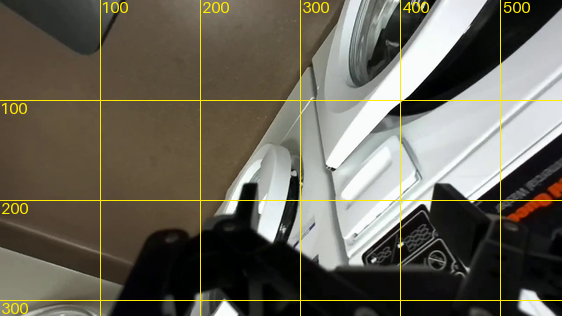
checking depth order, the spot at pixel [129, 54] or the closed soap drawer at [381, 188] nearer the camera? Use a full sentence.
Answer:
Out of the spot at pixel [129, 54] and the closed soap drawer at [381, 188], closest to the camera is the closed soap drawer at [381, 188].
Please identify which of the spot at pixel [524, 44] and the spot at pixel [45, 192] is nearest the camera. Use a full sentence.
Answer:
Of the spot at pixel [45, 192] and the spot at pixel [524, 44], the one nearer the lens is the spot at pixel [524, 44].
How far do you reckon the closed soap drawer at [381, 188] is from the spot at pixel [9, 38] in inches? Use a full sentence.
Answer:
The spot at pixel [9, 38] lies at a distance from the closed soap drawer at [381, 188] of about 53.6 inches.
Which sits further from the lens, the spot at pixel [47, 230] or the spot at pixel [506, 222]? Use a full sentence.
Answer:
For the spot at pixel [506, 222] versus the spot at pixel [47, 230], the deeper object is the spot at pixel [47, 230].
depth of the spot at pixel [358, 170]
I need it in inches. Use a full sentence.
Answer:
The distance from the camera to the spot at pixel [358, 170] is 18.3 inches.
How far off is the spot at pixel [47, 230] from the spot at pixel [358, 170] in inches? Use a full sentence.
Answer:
A string stretched from the spot at pixel [358, 170] to the spot at pixel [47, 230] would measure 69.6 inches.
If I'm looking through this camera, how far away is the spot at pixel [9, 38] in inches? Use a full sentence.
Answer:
The distance between the lens and the spot at pixel [9, 38] is 43.9 inches.
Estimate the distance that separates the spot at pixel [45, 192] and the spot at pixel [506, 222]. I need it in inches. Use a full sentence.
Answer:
A straight line from the spot at pixel [45, 192] to the spot at pixel [506, 222] would be 71.4 inches long.
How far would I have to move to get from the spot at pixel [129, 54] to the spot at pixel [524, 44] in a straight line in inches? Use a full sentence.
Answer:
The real-world distance between the spot at pixel [129, 54] and the spot at pixel [524, 44] is approximately 46.0 inches.
